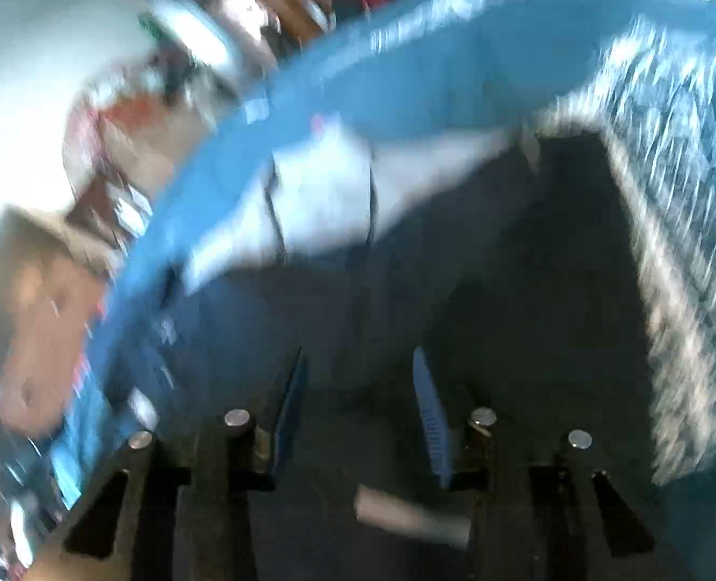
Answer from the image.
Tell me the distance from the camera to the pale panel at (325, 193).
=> Approximately 0.320 metres.
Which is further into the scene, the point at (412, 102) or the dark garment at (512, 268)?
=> The point at (412, 102).
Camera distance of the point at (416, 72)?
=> Approximately 0.361 metres.
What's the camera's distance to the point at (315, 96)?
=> Approximately 0.543 metres.
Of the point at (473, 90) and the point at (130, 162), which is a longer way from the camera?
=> The point at (130, 162).
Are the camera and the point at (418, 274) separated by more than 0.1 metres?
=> Yes.
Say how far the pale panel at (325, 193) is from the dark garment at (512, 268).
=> Approximately 0.211 metres.
